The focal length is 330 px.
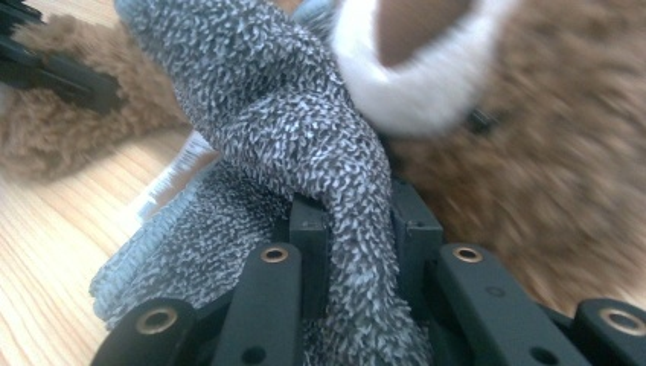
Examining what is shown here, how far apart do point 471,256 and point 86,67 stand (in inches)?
8.21

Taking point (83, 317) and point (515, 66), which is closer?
point (515, 66)

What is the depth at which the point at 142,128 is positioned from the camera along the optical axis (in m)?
0.204

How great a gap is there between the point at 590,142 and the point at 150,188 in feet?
0.619

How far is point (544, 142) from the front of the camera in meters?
0.092

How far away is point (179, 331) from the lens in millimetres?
55

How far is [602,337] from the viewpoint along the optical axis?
5.2 centimetres

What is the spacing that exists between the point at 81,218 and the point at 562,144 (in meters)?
0.208

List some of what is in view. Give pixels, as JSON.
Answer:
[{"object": "teddy bear", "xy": [550, 153]}]

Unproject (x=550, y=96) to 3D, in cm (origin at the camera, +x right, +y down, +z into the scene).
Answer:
(6.2, -2.3, 8.9)

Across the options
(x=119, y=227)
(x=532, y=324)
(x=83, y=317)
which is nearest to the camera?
(x=532, y=324)

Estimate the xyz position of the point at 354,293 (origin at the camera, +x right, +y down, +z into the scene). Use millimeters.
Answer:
(7, 24, 73)

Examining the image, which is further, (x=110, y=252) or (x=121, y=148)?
(x=121, y=148)

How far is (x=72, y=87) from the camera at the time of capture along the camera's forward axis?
0.576 ft

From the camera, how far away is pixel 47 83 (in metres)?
0.171

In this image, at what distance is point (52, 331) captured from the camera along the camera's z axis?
0.443 feet

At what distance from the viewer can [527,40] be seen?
0.289ft

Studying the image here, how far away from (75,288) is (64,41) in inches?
5.16
